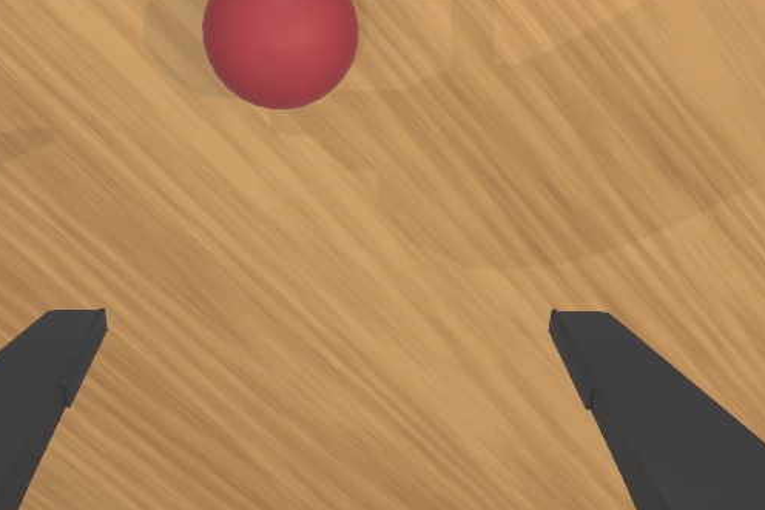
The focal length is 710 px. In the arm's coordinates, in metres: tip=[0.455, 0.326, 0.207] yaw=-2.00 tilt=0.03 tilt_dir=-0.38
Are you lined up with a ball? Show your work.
Ball: at (279, 30)
Going straight down, the gripper lands at: (328, 83)
Error right in the image ≈ -0.016 m
Error up in the image ≈ 0.020 m
Image right, in the arm's axes = (cos(yaw), sin(yaw)) = (cos(-2.00), sin(-2.00)) = (-0.416, -0.909)
Image up, in the arm's axes = (-sin(yaw), cos(yaw)) = (0.909, -0.416)
Move = error right · image right + error up · image up = -0.016 · (-0.416, -0.909) + 0.020 · (0.909, -0.416) = (0.025, 0.006) m
Target = tip + move = (0.455, 0.326) + (0.025, 0.006) = (0.480, 0.332) m
Distance to move = √(0.025² + 0.006²) = 0.026 m
Lined up (within 0.02 m)? 0.026 ≥ 0.02, so no
